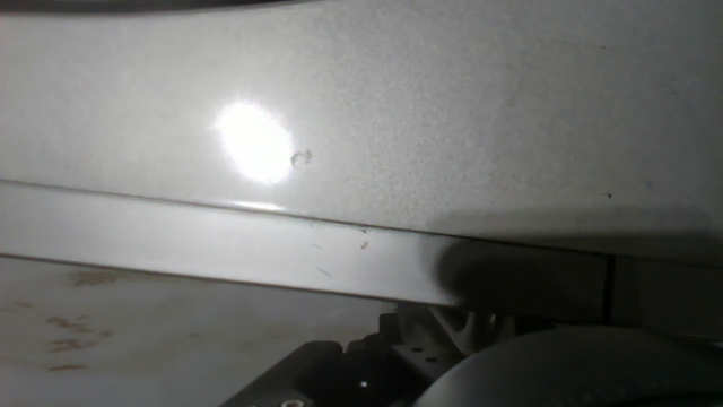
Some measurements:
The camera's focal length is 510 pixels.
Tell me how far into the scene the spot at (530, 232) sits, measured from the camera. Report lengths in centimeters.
approximately 16.5 centimeters
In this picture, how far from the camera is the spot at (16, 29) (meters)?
approximately 0.161 meters
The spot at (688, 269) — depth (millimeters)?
approximately 167 millimeters
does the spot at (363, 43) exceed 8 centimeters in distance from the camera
yep
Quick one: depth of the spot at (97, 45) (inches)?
approximately 6.4 inches
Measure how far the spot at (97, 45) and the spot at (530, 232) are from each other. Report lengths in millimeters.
approximately 150 millimeters
